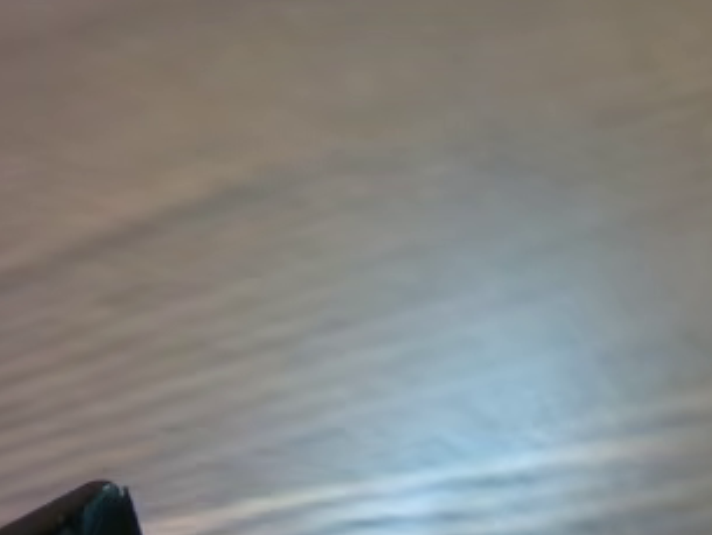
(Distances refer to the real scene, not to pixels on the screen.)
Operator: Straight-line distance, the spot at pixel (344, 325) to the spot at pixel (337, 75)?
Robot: Best guess: 105 mm.
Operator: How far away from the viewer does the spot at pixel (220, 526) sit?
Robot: Estimated at 264 mm.
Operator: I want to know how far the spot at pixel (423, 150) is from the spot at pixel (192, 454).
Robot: Estimated: 137 mm.
